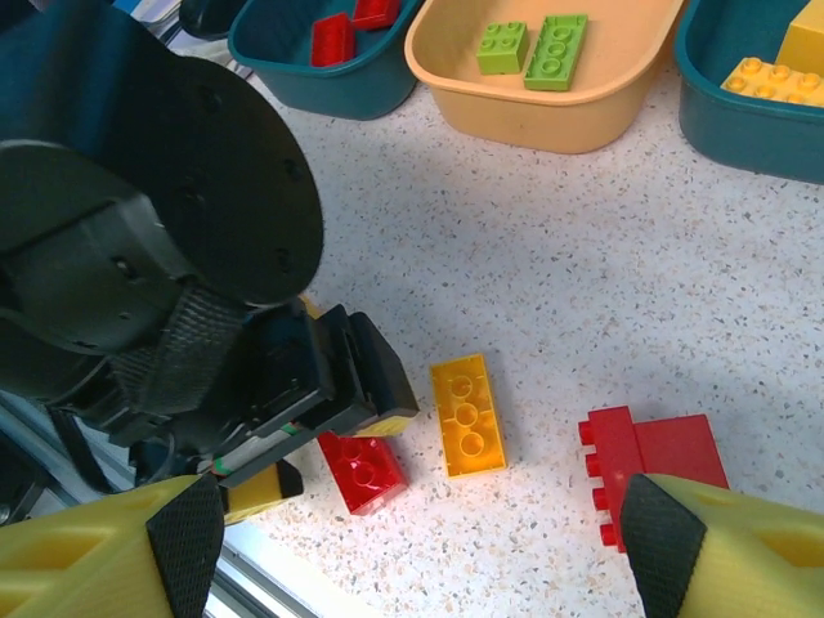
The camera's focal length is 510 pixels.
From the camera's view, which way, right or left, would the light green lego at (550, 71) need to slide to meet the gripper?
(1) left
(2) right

(1)

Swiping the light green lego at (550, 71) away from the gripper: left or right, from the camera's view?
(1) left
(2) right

(2)

